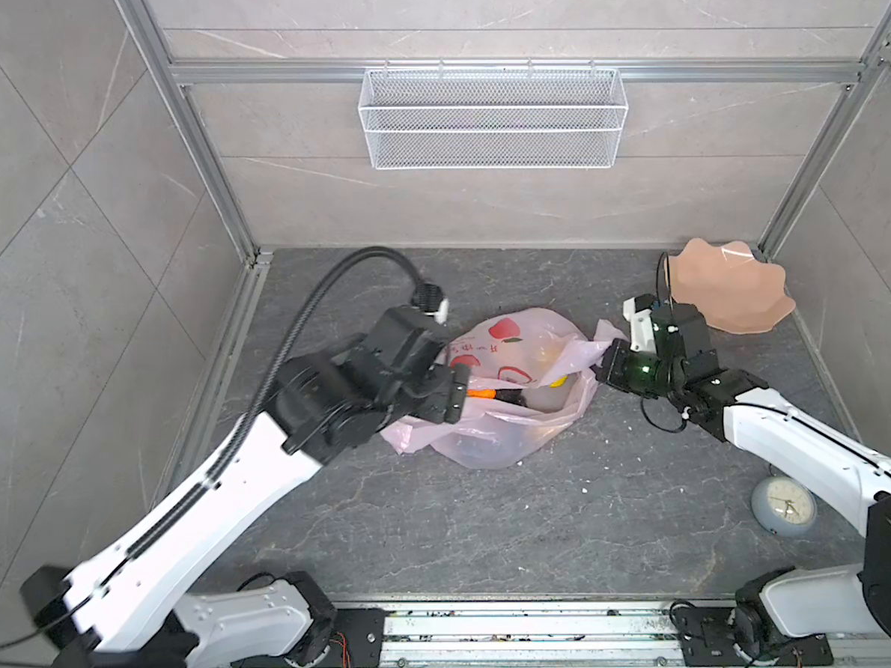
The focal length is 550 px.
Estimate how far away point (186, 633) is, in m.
0.462
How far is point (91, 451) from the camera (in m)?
0.754
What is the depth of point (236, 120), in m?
1.018
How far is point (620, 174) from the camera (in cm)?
111.2
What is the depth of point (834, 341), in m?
1.078
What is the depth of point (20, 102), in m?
0.662
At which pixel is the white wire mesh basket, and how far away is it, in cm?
(564, 127), 95.1 cm
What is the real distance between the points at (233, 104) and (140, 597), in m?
0.853
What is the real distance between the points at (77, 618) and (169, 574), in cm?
6.3
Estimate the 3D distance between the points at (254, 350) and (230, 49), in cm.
54.0
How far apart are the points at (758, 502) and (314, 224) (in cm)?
100.4
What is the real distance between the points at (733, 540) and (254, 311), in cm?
96.8
